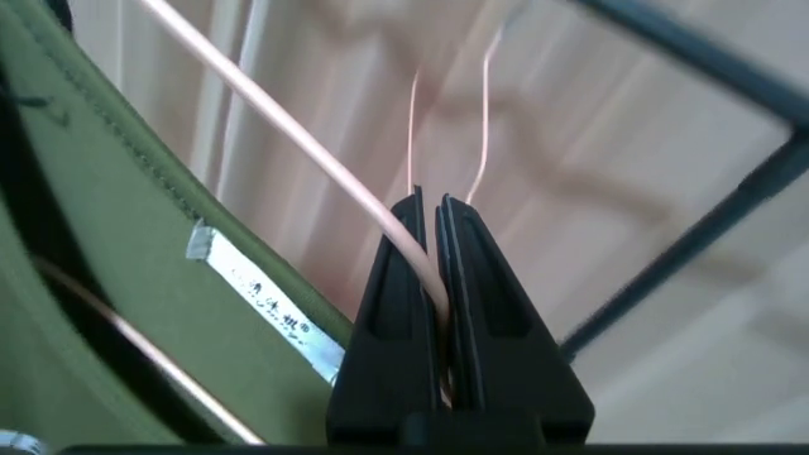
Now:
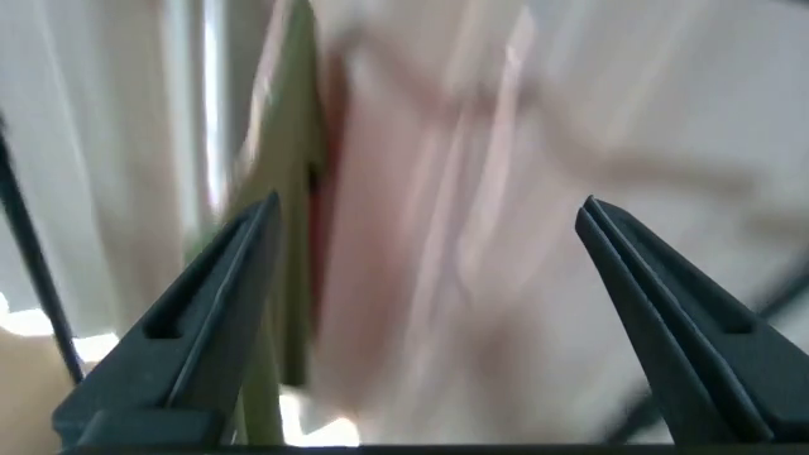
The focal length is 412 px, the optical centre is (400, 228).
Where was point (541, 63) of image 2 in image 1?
[520, 79]
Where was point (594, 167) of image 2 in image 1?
[552, 179]
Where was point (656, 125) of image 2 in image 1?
[607, 151]
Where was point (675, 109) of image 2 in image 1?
[624, 139]
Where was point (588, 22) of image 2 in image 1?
[562, 51]
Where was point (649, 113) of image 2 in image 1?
[602, 139]
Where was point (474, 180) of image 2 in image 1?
[449, 171]
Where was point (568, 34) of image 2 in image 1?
[544, 59]
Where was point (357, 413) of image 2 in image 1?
hidden
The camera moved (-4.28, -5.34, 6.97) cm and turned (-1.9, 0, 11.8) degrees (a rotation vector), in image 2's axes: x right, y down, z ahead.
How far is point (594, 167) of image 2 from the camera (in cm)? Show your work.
In image 1: (552, 179)
Lens distortion: small
Without the rotation = (552, 179) rotated by (1.9, 0, -11.8) degrees = (538, 135)
Parallax in x = 538 - 594 = -56 px
Pixels from centre = 538 - 400 = 138 px
Depth = (focal length * move right - pixels from centre * move ahead) / parallax = (412 * (-4.28) - 138 * 6.97) / (-56) = (-1763.36 - 961.86) / (-56) = -2725.22 / (-56) = 48.7 cm
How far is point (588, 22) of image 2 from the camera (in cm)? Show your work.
In image 1: (562, 51)
Lens distortion: small
Without the rotation = (562, 51) rotated by (1.9, 0, -11.8) degrees = (523, 5)
Parallax in x = 523 - 588 = -65 px
Pixels from centre = 523 - 400 = 123 px
Depth = (focal length * move right - pixels from centre * move ahead) / parallax = (412 * (-4.28) - 123 * 6.97) / (-65) = (-1763.36 - 857.31) / (-65) = -2620.67 / (-65) = 40.3 cm
